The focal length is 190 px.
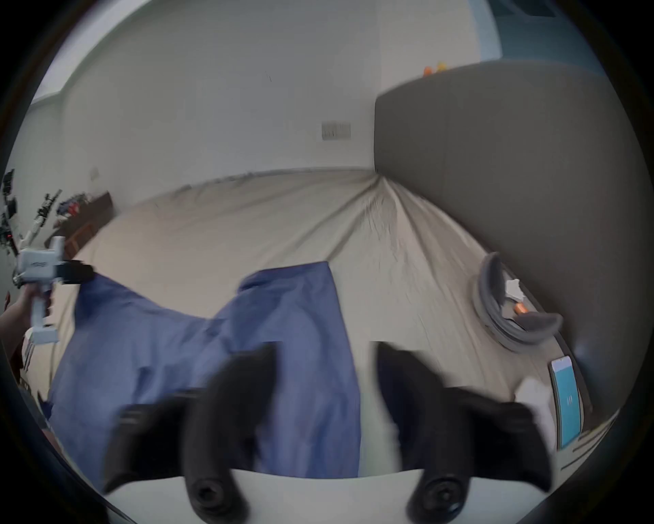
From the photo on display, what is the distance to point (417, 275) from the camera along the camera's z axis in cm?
32.3

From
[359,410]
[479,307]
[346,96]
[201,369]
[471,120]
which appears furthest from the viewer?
[346,96]

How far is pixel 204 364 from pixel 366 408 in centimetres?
20.2

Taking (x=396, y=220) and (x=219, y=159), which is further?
(x=219, y=159)

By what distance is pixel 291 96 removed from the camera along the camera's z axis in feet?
2.785

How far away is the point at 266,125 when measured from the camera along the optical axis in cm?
94.2

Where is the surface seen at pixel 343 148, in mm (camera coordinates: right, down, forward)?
(100, -711, 1073)

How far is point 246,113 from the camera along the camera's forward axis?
0.876 metres

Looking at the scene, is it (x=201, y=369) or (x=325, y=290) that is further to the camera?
(x=325, y=290)

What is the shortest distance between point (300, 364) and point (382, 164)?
3.531 feet

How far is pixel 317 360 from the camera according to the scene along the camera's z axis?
0.206m

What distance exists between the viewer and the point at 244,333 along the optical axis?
0.241 meters

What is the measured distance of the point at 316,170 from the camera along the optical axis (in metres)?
1.081

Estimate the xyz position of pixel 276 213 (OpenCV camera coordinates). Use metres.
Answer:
(-0.156, -0.150, 0.567)

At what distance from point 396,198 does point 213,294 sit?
640mm

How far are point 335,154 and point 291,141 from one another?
0.285 metres

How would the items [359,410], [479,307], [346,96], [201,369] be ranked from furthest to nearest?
[346,96]
[479,307]
[201,369]
[359,410]

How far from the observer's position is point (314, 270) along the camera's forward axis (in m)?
0.330

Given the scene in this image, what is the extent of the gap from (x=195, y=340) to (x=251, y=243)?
0.260 metres

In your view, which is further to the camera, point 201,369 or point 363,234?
point 363,234

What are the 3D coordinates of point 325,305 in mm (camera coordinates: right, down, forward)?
(-3, 62, 273)

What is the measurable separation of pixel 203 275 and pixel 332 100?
1159mm

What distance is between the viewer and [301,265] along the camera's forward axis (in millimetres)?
335
